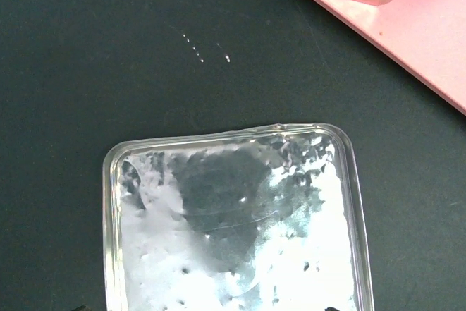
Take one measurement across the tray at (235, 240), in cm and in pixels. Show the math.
Real span ~ 19.4 cm
Edge pixels: (104, 227), (364, 222)
Span in the image = sqrt((364 - 104)**2 + (227 - 222)**2) = 260 px
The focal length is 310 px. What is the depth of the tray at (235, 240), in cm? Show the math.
Depth = focal length * real span / span in the image = 310 * 19.4 / 260 = 23.1 cm
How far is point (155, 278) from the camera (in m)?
0.23
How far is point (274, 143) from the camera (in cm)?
23.0
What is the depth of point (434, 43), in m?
0.23
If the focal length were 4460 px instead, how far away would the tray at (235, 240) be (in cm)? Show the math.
Depth = focal length * real span / span in the image = 4460 * 19.4 / 260 = 332.8 cm
